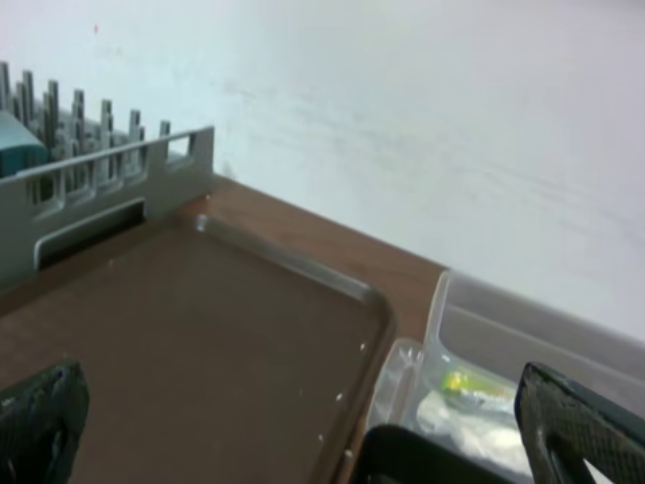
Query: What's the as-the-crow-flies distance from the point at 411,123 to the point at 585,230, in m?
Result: 0.247 metres
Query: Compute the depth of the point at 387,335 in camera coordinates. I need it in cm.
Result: 43.6 centimetres
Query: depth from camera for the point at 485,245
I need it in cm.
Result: 59.1 centimetres
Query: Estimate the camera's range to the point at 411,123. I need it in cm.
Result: 57.4 centimetres
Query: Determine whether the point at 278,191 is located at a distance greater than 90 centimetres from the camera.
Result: no
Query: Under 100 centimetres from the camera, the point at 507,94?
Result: yes
